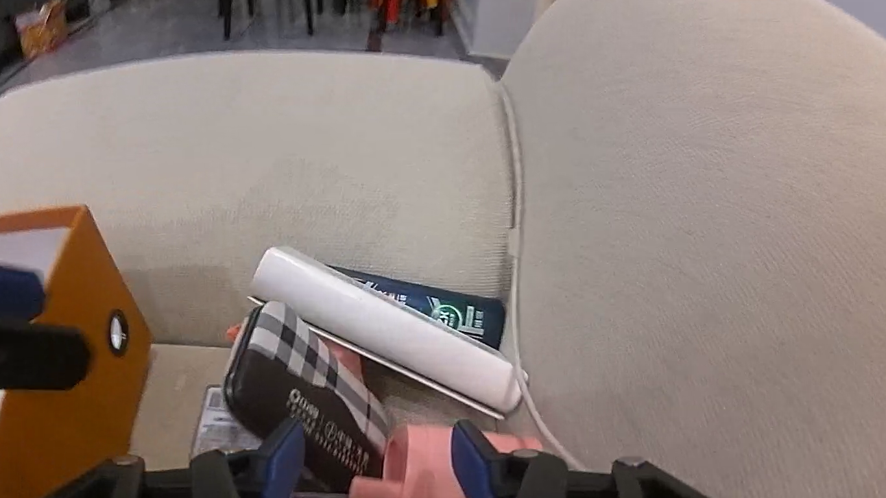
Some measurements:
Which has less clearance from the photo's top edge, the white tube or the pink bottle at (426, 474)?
The white tube
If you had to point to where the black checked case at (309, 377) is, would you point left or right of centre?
Left
